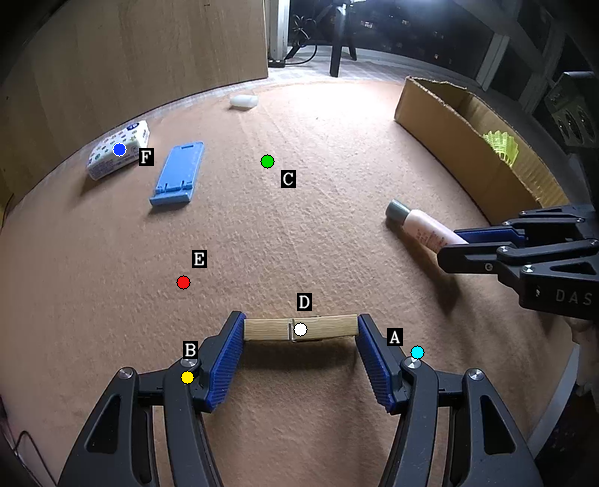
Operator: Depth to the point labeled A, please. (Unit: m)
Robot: 0.119 meters
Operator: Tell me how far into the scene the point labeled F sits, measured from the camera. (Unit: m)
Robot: 0.164 meters
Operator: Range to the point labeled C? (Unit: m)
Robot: 0.185 meters
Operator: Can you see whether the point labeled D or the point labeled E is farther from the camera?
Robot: the point labeled E
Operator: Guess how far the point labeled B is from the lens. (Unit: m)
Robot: 0.064 meters
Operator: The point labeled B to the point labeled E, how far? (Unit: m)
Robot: 0.081 meters
